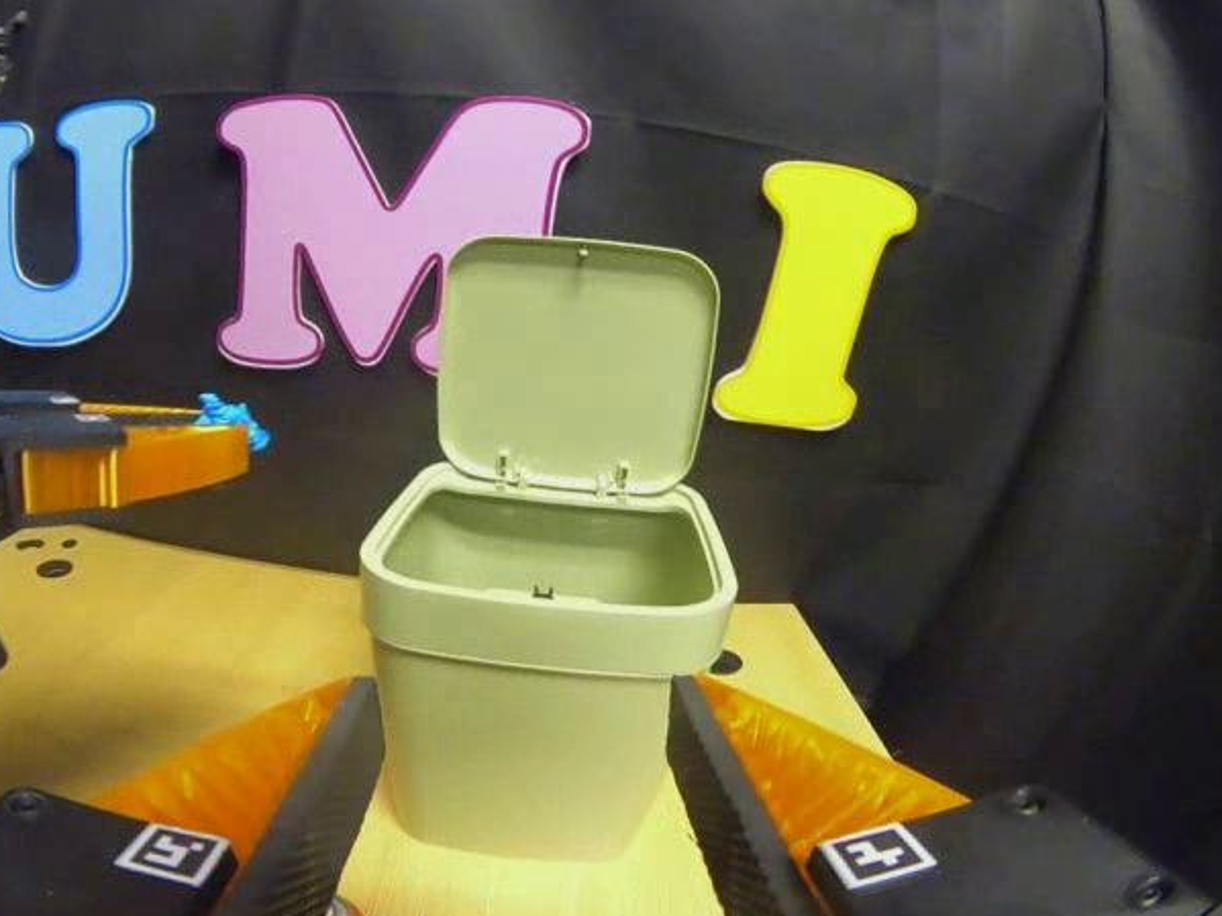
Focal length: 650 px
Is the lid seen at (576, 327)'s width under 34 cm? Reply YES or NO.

YES.

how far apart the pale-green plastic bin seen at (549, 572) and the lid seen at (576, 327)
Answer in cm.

23.2 cm.

